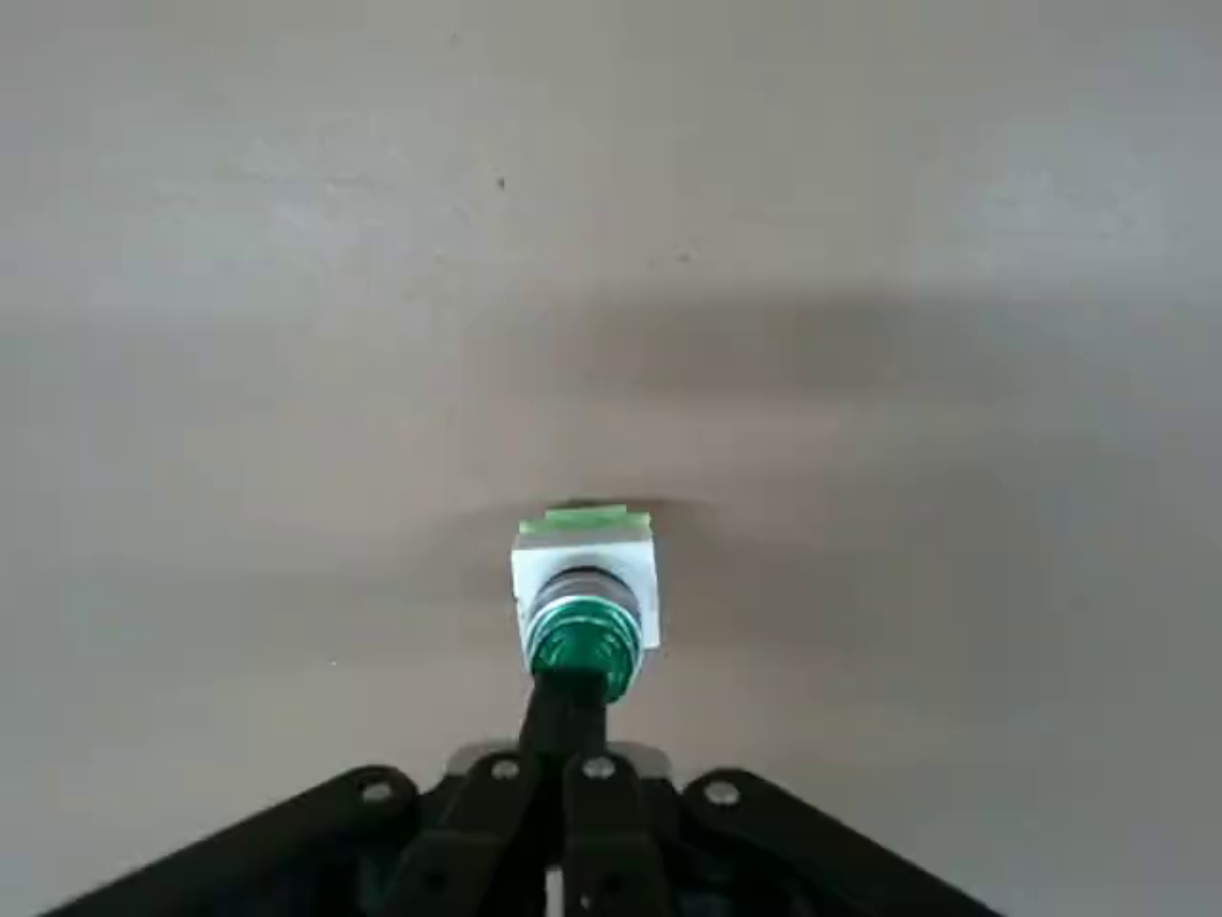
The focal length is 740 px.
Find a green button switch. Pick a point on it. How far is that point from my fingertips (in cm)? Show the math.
Where the fingertips would meet: at (575, 709), depth ≈ 15.6 cm
Green button switch: at (587, 612), depth ≈ 17.3 cm
Forward = object depth - fingertip depth = 17.3 - 15.6 = 1.7 cm
Right of the fingertips ≈ 0.2 cm
Down from the fingertips ≈ -1.7 cm
Total distance = √(forward² + right² + down²) = √(1.7² + 0.2² + (-1.7)²) = 2.4 cm
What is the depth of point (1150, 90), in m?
0.204
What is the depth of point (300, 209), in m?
0.208
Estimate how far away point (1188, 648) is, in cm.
24.5
